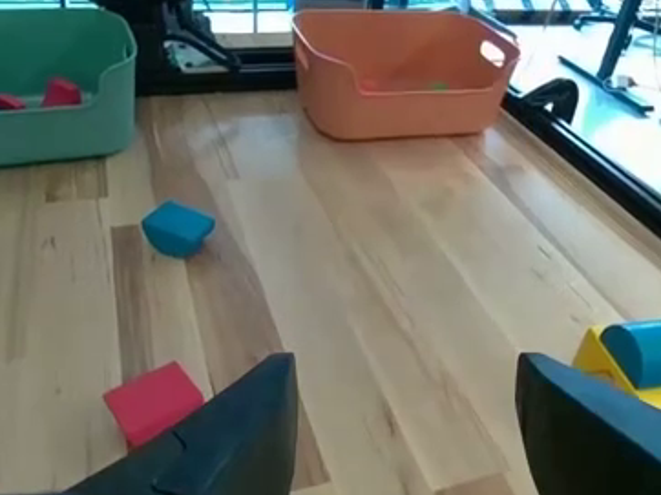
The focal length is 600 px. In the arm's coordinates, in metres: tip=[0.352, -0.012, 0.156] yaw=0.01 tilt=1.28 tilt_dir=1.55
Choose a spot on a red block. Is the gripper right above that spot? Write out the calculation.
Red block: pixel (157, 399)
Going straight down, the gripper lands: below the picture
Offset right in the picture ≈ -0.093 m
Offset up in the picture ≈ 0.110 m
Picture right, in the arm's axes = (cos(yaw), sin(yaw)) = (cos(0.01), sin(0.01)) = (1.000, 0.010)
Picture up, in the arm's axes = (-sin(yaw), cos(yaw)) = (-0.010, 1.000)
Move = offset right · picture right + offset up · picture up = -0.093 · (1.000, 0.010) + 0.110 · (-0.010, 1.000) = (-0.094, 0.109) m
New position = tip + move = (0.352, -0.012) + (-0.094, 0.109) = (0.258, 0.097) m
Distance to move = √((-0.094)² + 0.109²) = 0.144 m
Lined up (within 0.02 m)? 0.144 ≥ 0.02, so no
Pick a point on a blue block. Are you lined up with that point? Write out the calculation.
Blue block: pixel (178, 227)
Going straight down, the gripper lands: below the picture
Offset right in the picture ≈ -0.117 m
Offset up in the picture ≈ 0.249 m
Picture right, in the arm's axes = (cos(yaw), sin(yaw)) = (cos(0.01), sin(0.01)) = (1.000, 0.010)
Picture up, in the arm's axes = (-sin(yaw), cos(yaw)) = (-0.010, 1.000)
Move = offset right · picture right + offset up · picture up = -0.117 · (1.000, 0.010) + 0.249 · (-0.010, 1.000) = (-0.119, 0.248) m
New position = tip + move = (0.352, -0.012) + (-0.119, 0.248) = (0.233, 0.236) m
Distance to move = √((-0.119)² + 0.248²) = 0.275 m
Lined up (within 0.02 m)? 0.275 ≥ 0.02, so no
